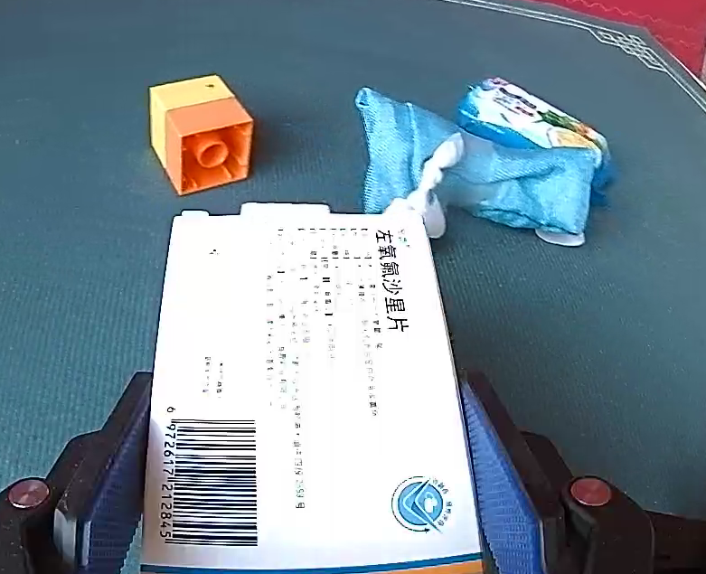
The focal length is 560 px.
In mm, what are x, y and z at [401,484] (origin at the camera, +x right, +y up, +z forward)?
(10, -38, 102)

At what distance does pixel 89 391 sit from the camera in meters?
0.160

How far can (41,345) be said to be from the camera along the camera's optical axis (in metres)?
0.165

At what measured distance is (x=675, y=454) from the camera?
0.191 metres

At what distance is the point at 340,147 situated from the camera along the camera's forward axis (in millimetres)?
265

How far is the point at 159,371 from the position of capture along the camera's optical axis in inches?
4.26

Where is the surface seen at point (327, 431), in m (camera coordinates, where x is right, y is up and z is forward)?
(-0.005, -0.028, 0.106)

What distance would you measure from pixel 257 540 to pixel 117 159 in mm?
190

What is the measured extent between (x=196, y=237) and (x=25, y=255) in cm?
10.4

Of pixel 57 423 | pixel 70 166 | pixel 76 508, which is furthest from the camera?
pixel 70 166

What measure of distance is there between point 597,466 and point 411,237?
11.8 cm

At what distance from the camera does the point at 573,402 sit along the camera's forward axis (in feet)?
0.648

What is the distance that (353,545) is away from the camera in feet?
0.311

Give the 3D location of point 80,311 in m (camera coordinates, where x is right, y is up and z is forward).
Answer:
(-0.094, -0.010, 0.178)

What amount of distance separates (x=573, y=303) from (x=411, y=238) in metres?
0.128

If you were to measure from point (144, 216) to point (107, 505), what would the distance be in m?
0.154

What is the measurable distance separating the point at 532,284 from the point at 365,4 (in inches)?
10.78

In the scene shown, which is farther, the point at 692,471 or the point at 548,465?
the point at 692,471

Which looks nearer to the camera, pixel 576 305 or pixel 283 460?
pixel 283 460

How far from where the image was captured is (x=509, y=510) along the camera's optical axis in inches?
3.38

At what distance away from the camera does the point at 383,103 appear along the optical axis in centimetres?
22.3

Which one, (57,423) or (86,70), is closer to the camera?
(57,423)

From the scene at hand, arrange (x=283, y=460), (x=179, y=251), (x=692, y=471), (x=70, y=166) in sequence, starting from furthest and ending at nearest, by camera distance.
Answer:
(x=70, y=166) > (x=692, y=471) > (x=179, y=251) > (x=283, y=460)
